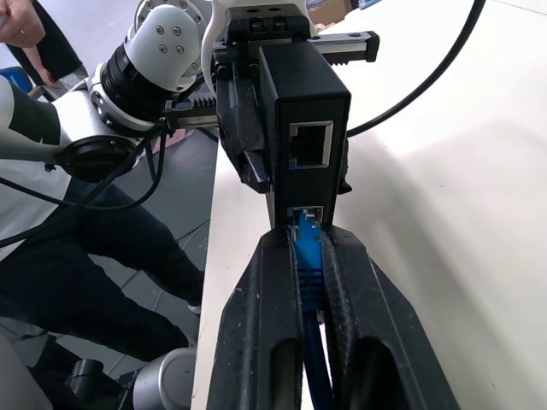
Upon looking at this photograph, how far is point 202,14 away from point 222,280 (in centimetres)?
19.7

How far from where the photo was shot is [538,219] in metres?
0.20

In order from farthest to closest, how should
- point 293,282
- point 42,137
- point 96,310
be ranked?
point 96,310 → point 42,137 → point 293,282

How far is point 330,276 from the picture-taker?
0.238 ft

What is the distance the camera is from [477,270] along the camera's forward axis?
0.19 m

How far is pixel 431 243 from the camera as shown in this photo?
8.47 inches

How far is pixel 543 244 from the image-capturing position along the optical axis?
18.5 cm

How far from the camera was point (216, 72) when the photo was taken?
0.426 feet

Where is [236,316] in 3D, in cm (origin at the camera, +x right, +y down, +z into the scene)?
(-0.6, 2.1, 6.4)

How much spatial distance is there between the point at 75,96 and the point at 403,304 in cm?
29.7

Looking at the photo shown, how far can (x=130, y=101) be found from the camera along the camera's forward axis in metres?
0.25

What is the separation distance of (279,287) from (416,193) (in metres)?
0.21

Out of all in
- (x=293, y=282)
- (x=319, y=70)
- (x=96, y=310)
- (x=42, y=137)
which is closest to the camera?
(x=293, y=282)

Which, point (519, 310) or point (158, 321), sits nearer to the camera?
point (519, 310)

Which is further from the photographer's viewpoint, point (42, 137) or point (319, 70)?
point (42, 137)

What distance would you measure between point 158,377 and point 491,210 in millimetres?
351

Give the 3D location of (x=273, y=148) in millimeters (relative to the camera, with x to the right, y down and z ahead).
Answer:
(1, -15, 87)

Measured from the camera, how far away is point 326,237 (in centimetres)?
8.2

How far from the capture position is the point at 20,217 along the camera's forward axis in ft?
1.98

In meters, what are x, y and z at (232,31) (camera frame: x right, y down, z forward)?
(-0.014, -0.064, 0.123)

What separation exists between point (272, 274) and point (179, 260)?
3.164ft

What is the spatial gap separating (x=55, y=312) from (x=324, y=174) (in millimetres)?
788

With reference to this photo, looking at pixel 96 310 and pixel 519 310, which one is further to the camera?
pixel 96 310
